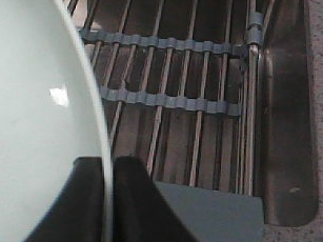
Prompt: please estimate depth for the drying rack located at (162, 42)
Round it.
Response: 48 cm

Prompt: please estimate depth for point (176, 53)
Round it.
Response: 46 cm

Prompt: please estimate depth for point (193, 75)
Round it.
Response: 45 cm

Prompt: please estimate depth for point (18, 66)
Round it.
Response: 15 cm

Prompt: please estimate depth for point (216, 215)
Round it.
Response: 32 cm

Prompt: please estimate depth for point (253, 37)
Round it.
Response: 42 cm

